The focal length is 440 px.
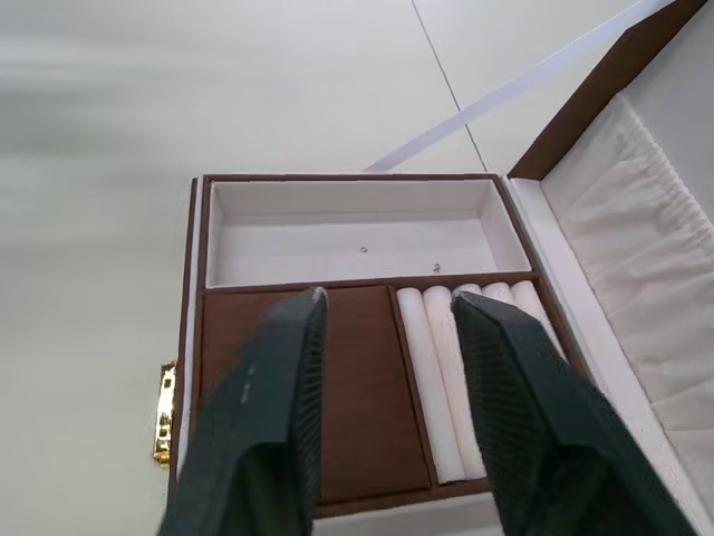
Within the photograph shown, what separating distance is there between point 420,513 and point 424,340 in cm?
6.2

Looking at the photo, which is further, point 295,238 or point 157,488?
point 295,238

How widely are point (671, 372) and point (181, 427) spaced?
18.4 cm

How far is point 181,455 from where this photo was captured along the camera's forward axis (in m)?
0.140

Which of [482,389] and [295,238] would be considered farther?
[295,238]

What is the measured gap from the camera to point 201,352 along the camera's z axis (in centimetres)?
15.6

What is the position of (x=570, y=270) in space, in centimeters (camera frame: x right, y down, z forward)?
(10.2, 0.3, 20.8)

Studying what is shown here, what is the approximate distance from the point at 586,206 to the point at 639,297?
5.2 cm

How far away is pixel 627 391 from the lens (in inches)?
6.96

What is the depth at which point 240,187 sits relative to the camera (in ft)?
0.669

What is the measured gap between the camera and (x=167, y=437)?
18.0 centimetres

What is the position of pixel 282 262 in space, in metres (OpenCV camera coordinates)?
(-0.036, -0.001, 0.211)

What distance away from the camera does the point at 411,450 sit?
5.71 inches

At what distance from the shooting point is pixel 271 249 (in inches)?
8.41

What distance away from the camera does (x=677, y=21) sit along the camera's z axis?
0.553 ft

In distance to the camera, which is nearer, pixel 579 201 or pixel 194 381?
pixel 194 381

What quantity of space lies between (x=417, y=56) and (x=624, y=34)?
21.6cm

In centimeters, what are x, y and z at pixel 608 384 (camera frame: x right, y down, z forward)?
(10.3, 4.9, 17.9)

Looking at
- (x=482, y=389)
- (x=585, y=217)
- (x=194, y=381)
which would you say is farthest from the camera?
(x=585, y=217)

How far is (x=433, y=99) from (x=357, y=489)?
0.289 metres

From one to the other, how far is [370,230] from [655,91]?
0.456 ft

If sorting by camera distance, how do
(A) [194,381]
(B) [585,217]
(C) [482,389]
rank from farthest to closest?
1. (B) [585,217]
2. (A) [194,381]
3. (C) [482,389]

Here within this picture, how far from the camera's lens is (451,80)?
0.355m
